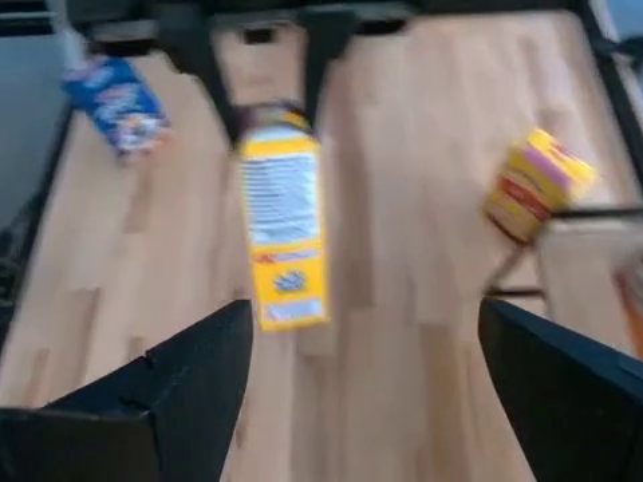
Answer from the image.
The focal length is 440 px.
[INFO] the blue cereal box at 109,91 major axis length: 0.124 metres.
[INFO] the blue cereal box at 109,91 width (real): 0.072 metres.
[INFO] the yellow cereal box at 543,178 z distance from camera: 0.395 metres.
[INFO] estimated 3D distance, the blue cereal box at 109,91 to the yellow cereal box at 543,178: 0.459 metres.
